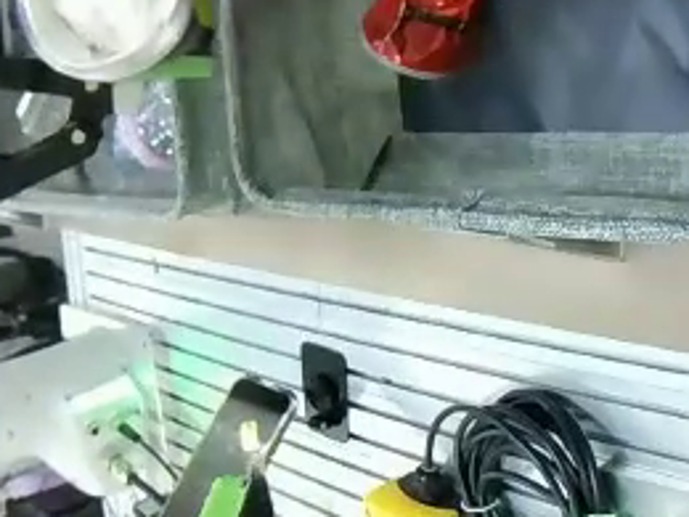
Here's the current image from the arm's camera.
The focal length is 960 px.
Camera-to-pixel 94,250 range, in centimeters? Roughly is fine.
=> 116
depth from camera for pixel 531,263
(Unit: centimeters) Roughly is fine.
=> 46
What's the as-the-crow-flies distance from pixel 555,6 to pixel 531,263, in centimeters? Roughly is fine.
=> 12
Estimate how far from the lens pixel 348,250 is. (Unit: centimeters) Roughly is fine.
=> 57
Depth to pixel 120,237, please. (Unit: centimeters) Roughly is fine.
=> 80
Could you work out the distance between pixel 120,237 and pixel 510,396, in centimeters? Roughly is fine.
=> 35
